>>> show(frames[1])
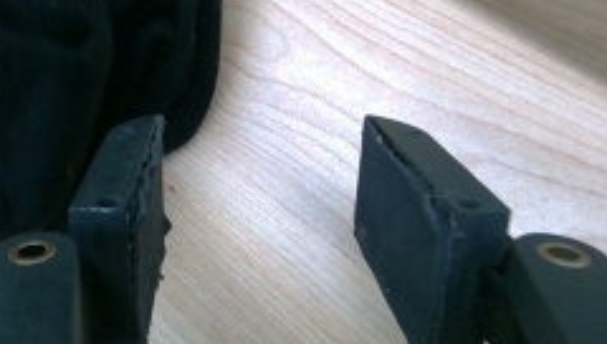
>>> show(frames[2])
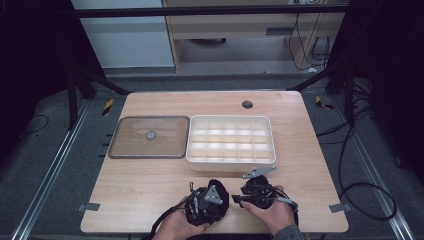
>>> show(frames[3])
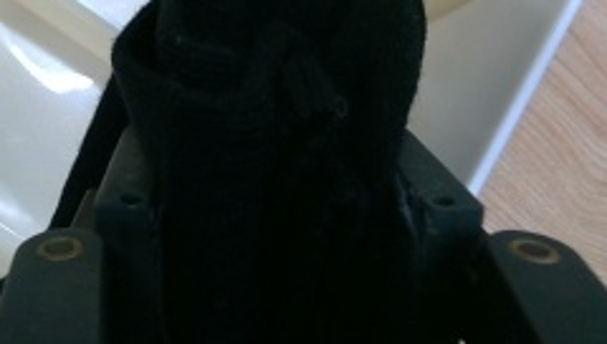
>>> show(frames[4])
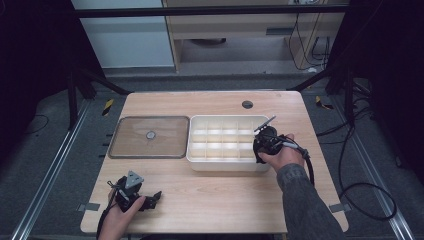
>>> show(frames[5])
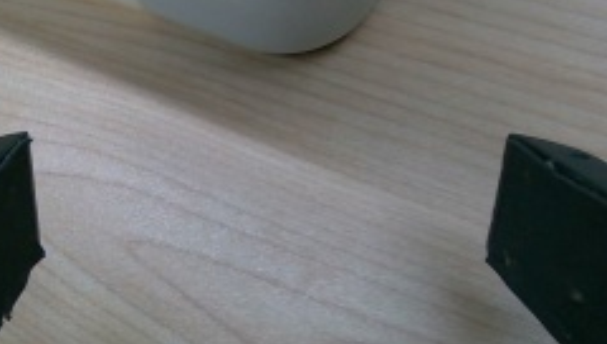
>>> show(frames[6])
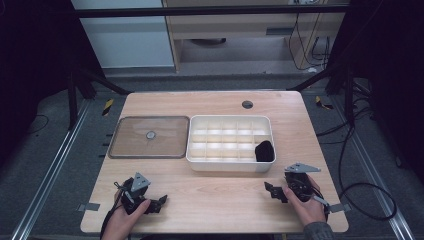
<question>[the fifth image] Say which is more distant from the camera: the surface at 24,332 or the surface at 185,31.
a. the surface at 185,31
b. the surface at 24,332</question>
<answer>a.</answer>
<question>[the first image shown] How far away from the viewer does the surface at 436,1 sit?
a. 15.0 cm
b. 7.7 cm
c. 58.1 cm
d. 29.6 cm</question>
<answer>a.</answer>
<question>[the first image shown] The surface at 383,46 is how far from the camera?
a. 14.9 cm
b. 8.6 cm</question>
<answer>a.</answer>
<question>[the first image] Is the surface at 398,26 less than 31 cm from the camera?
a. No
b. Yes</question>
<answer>b.</answer>
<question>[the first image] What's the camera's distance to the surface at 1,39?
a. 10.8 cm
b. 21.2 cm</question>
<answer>a.</answer>
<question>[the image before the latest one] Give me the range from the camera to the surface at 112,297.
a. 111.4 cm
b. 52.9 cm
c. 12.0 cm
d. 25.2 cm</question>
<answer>c.</answer>
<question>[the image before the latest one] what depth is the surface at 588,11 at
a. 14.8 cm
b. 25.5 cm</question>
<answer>a.</answer>
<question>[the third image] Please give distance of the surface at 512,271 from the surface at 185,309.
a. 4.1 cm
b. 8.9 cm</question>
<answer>a.</answer>
